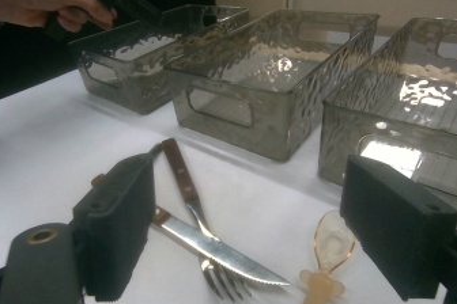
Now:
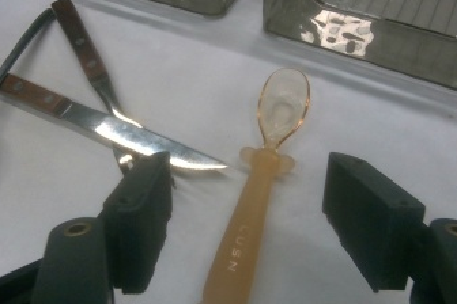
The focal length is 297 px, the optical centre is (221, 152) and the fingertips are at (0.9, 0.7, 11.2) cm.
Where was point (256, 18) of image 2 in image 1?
[312, 165]
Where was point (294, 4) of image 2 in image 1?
[341, 158]
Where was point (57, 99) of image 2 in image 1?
[162, 213]
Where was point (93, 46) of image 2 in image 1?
[189, 175]
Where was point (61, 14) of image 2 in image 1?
[168, 149]
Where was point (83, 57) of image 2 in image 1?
[182, 183]
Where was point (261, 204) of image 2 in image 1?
out of view
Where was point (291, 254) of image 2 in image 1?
out of view
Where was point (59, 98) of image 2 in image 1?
[163, 212]
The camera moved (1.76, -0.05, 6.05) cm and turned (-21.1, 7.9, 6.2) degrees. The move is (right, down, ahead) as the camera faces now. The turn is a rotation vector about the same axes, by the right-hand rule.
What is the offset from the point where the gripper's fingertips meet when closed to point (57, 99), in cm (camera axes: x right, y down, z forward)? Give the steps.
Match in image 1: (162, 213)
Lens distortion: small
Corrected for the turn = (162, 213) rotated by (21.1, -7.9, -6.2) degrees = (120, 111)
Parallax in x = 120 - 57 = 63 px
Pixels from centre = 120 - 221 = -101 px
Depth = (focal length * move right - pixels from centre * move ahead) / parallax = (297 * 1.76 - (-101) * 6.05) / 63 = (522.72 - (-611.05)) / 63 = 1133.77 / 63 = 18.0 cm
Right of the camera = (x - centre x) * depth / focal length = (57 - 221) * 18.0 / 297 = -9.9 cm
Down from the camera = (y - centre y) * depth / focal length = (99 - 152) * 18.0 / 297 = -3.2 cm
Offset = (right, down, depth) - fingertips = (-9.9, -3.2, 18.0) - (0.9, 0.7, 11.2) = (-10.8, -3.9, 6.8) cm
Between the fingers? no
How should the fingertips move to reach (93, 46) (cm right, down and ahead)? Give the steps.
Match in image 1: (189, 175)
Lens distortion: small
Corrected for the turn = (189, 175) rotated by (21.1, -7.9, -6.2) degrees = (141, 68)
Parallax in x = 141 - 93 = 48 px
Pixels from centre = 141 - 221 = -80 px
Depth = (focal length * move right - pixels from centre * move ahead) / parallax = (297 * 1.76 - (-80) * 6.05) / 48 = (522.72 - (-484)) / 48 = 1006.72 / 48 = 21.0 cm
Right of the camera = (x - centre x) * depth / focal length = (93 - 221) * 21.0 / 297 = -9.1 cm
Down from the camera = (y - centre y) * depth / focal length = (46 - 152) * 21.0 / 297 = -7.5 cm
Offset = (right, down, depth) - fingertips = (-9.1, -7.5, 21.0) - (0.9, 0.7, 11.2) = (-10.0, -8.2, 9.8) cm
Between the fingers? no
